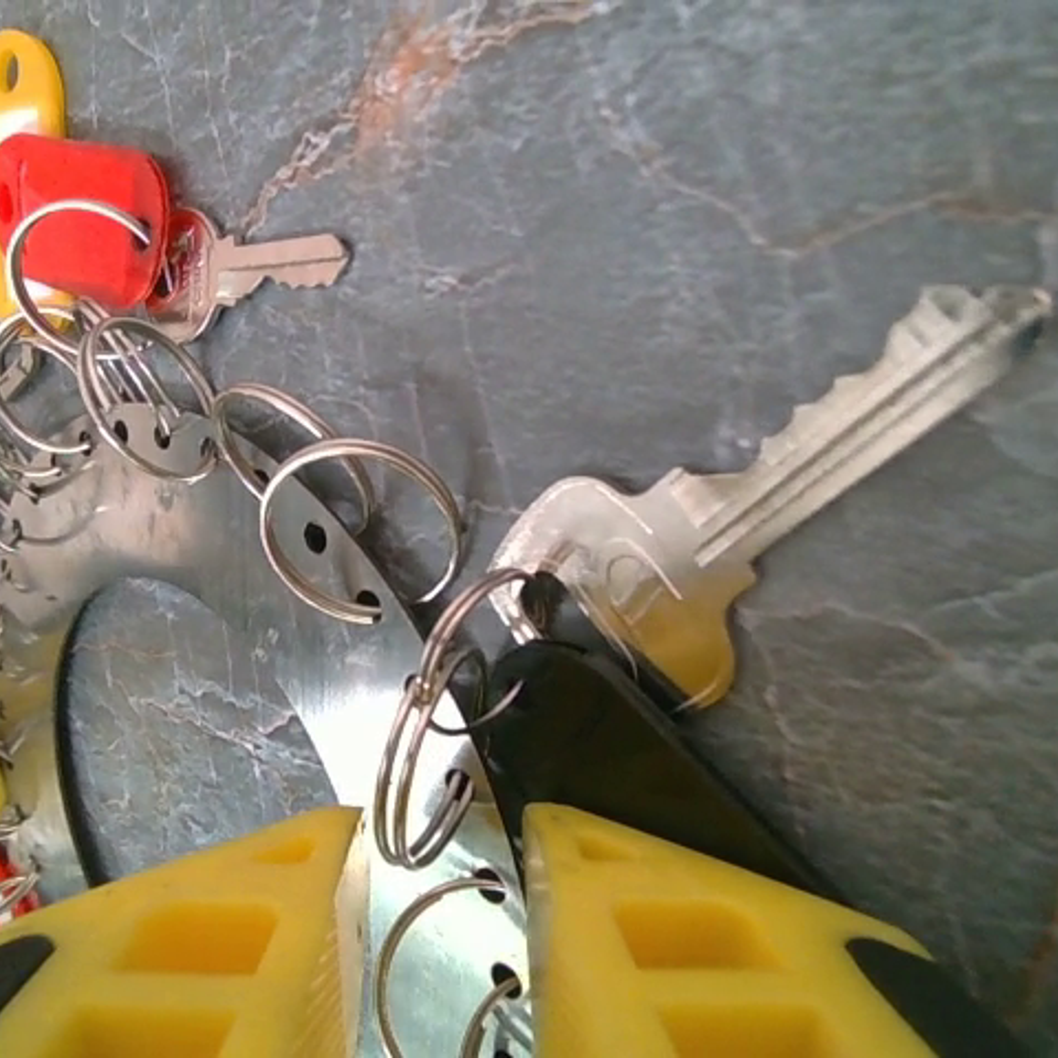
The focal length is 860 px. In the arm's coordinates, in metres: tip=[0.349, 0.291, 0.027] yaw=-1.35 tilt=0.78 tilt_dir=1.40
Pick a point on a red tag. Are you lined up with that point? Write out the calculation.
Red tag: pixel (78, 252)
Where the gripper would land, going straight down: (476, 827)
Error right in the image ≈ -0.062 m
Error up in the image ≈ 0.067 m
Image right, in the arm's axes = (cos(yaw), sin(yaw)) = (cos(-1.35), sin(-1.35)) = (0.219, -0.976)
Image up, in the arm's axes = (-sin(yaw), cos(yaw)) = (0.976, 0.219)
Move = error right × image right + error up × image up = -0.062 × (0.219, -0.976) + 0.067 × (0.976, 0.219) = (0.052, 0.075) m
Target = tip + move = (0.349, 0.291) + (0.052, 0.075) = (0.401, 0.366) m
Length of the move = √(0.052² + 0.075²) = 0.091 m
Lined up (within 0.02 m)? 0.091 ≥ 0.02, so no
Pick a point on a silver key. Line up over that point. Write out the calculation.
Silver key: pixel (657, 563)
Where the gripper would land, going straight down: (476, 827)
Error right in the image ≈ 0.020 m
Error up in the image ≈ 0.033 m
Image right, in the arm's axes = (cos(yaw), sin(yaw)) = (cos(-1.35), sin(-1.35)) = (0.219, -0.976)
Image up, in the arm's axes = (-sin(yaw), cos(yaw)) = (0.976, 0.219)
Move = error right × image right + error up × image up = 0.020 × (0.219, -0.976) + 0.033 × (0.976, 0.219) = (0.037, -0.012) m
Target = tip + move = (0.349, 0.291) + (0.037, -0.012) = (0.386, 0.279) m
Length of the move = √(0.037² + (-0.012)²) = 0.039 m
Lined up before moving (within 0.02 m)? 0.039 ≥ 0.02, so no
